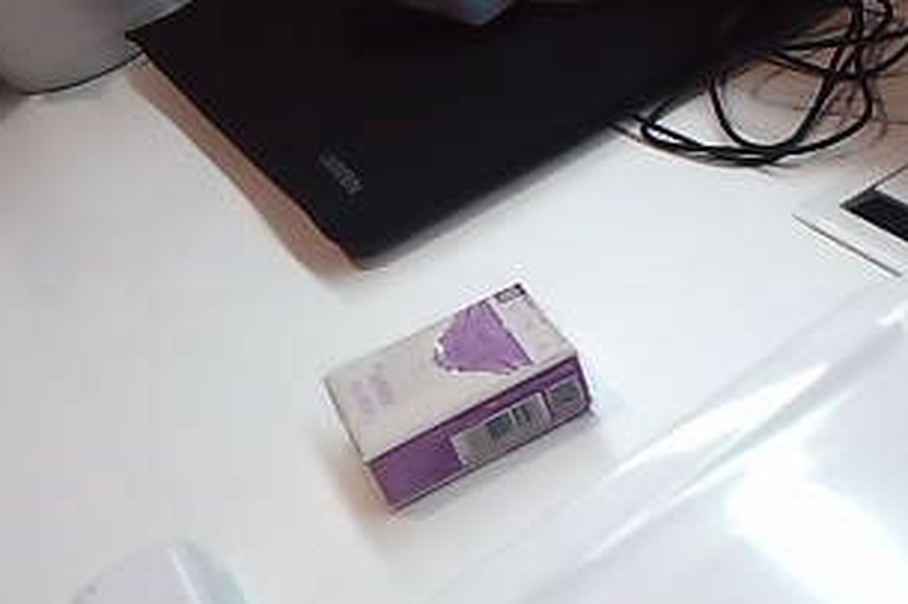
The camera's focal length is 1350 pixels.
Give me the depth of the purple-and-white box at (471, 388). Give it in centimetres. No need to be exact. About 43 centimetres.
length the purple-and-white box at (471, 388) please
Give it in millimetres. close to 74 millimetres
